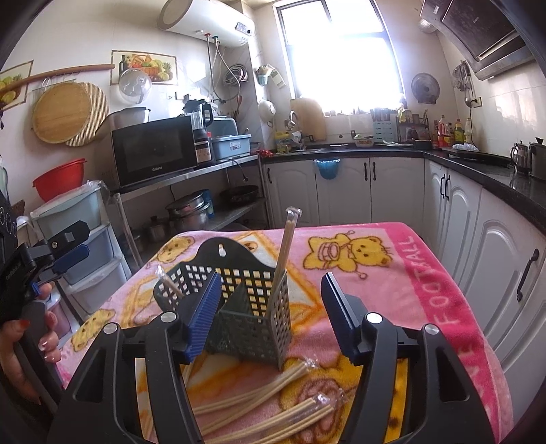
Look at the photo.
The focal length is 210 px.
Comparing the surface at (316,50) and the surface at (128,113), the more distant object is the surface at (316,50).
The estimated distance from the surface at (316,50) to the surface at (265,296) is 239.6 cm.
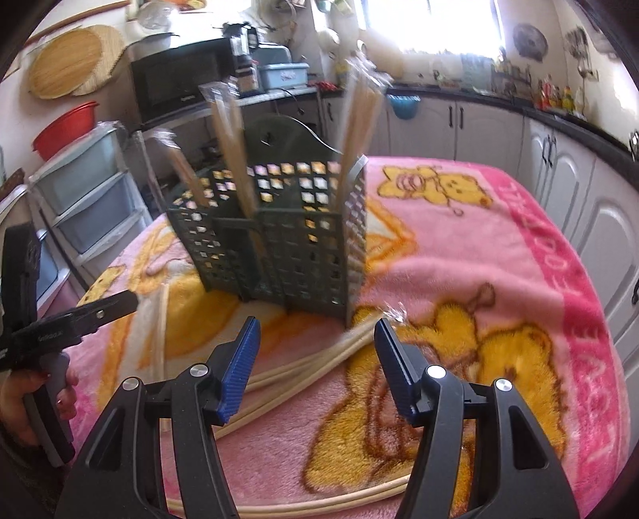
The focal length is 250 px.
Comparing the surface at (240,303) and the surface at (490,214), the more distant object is the surface at (490,214).
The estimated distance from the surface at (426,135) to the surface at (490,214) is 115.8 cm.
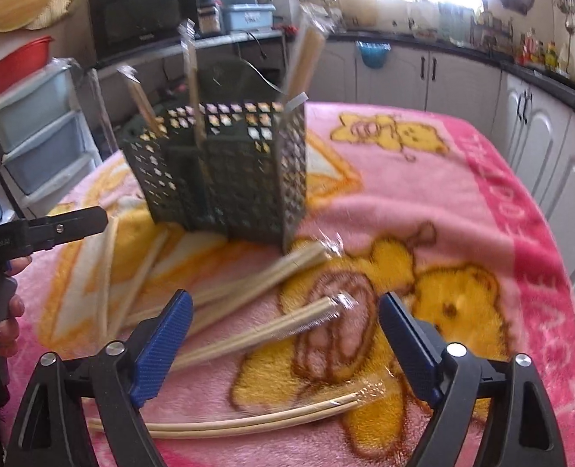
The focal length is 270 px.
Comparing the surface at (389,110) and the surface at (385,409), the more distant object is the surface at (389,110).
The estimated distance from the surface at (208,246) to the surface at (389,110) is 49.7 cm.
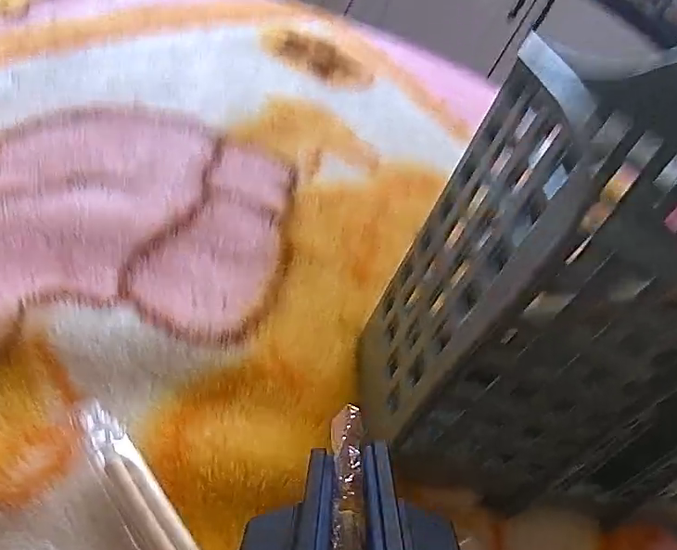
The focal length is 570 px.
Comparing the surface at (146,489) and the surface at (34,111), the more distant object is the surface at (34,111).
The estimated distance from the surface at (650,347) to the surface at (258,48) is 33.2 cm.
